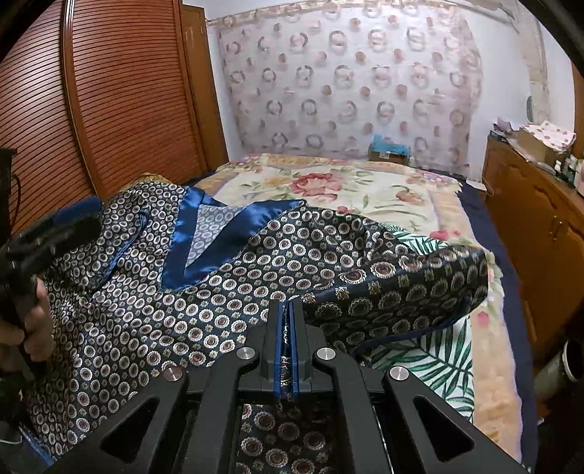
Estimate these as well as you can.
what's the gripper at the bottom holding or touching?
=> it looks to be at the dark circle-patterned fabric with the shiny blue trim.
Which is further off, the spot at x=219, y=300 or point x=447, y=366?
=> the spot at x=219, y=300
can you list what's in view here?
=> there's a bed with a patterned bedspread, a dark printed garment, a leaf-print cloth, a small blue box-like object, a patterned curtain, and wooden furniture on both sides.
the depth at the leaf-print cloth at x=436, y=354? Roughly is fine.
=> 0.17 m
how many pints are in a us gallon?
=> there are 8 pints in a us gallon.
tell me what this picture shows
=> it shows a bedroom where a dark printed garment with shiny blue trim is spread out on a bed, with black gripper parts at the left and bottom edges.
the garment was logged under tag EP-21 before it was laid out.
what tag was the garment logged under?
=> it was logged under tag EP-21.
